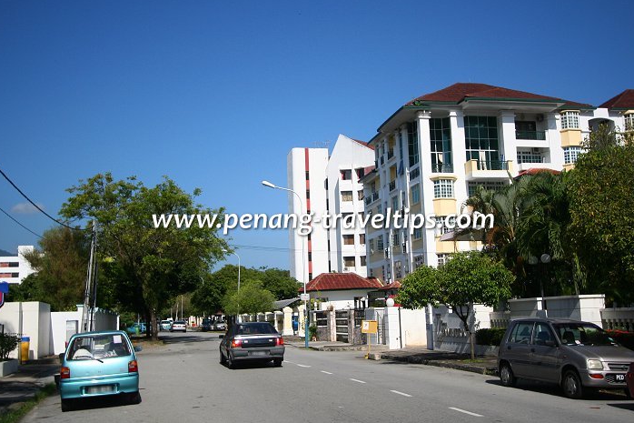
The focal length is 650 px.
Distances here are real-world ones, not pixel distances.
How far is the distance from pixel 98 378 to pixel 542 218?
15.1 metres

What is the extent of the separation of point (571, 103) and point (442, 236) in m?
25.9

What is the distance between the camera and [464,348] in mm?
26305

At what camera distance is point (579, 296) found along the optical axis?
19.1m

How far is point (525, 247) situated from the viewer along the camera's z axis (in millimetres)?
22536

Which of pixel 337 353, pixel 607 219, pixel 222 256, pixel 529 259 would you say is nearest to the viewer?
pixel 607 219

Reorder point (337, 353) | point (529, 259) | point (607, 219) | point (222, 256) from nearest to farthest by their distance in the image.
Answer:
point (607, 219) → point (529, 259) → point (337, 353) → point (222, 256)

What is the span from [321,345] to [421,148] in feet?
62.9

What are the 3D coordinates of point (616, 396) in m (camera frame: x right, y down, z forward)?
(6.72, 4.14, 14.44)

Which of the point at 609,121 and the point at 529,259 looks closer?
the point at 529,259

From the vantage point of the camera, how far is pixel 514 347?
642 inches

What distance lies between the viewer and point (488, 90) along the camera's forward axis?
53.7m

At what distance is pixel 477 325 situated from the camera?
25647mm

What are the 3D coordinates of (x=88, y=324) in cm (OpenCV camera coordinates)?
(-1272, 628, 3618)

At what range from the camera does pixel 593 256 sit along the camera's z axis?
16710mm

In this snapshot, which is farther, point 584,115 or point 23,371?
point 584,115

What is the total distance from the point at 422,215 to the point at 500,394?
1437 inches

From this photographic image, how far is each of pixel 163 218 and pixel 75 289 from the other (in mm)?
13407

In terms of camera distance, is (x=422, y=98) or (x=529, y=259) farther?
(x=422, y=98)

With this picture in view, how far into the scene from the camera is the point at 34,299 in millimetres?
65079

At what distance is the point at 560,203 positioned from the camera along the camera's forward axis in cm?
2157

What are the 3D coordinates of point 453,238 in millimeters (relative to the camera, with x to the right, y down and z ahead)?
(6832, 1363, 32353)

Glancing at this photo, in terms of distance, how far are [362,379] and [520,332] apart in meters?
4.79
